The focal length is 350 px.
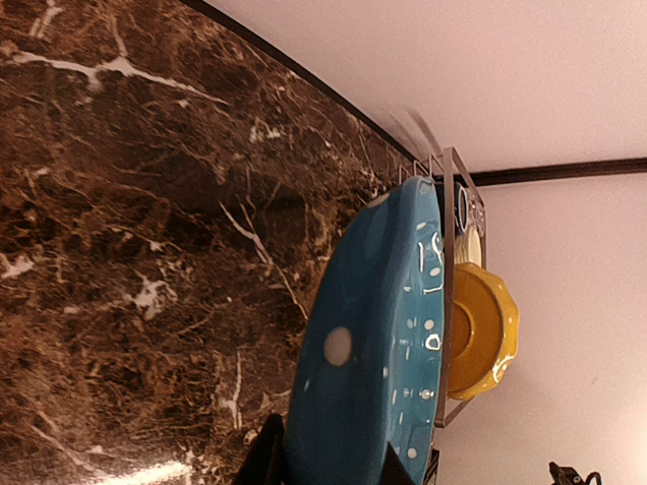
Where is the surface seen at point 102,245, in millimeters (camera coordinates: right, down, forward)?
(-137, 2, 187)

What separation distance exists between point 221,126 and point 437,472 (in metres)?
0.991

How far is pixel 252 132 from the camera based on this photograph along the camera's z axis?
0.993ft

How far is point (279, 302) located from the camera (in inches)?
12.67

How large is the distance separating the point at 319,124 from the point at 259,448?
1.223ft

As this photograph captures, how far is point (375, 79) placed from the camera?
16.85 inches

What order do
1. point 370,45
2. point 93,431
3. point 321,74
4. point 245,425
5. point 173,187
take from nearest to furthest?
1. point 93,431
2. point 173,187
3. point 245,425
4. point 370,45
5. point 321,74

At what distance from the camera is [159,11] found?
21.4cm

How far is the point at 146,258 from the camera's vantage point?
21.4 centimetres

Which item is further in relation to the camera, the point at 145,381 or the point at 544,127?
the point at 544,127

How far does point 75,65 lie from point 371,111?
43.5cm

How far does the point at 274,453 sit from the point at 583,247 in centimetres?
86.5

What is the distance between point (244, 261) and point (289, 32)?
249 mm

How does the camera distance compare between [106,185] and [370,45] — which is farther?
[370,45]

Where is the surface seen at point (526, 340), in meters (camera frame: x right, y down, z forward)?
(0.492, 0.235, 0.726)

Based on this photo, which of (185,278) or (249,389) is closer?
(185,278)

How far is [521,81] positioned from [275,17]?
0.333 metres

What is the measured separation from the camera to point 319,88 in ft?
1.316

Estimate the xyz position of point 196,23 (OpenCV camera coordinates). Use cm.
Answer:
(-10.7, -18.8, 24.6)

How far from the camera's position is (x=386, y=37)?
1.104ft

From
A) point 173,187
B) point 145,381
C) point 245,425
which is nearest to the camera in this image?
point 145,381

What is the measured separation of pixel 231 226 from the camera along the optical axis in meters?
0.278

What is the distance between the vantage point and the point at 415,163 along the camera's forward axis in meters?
0.670
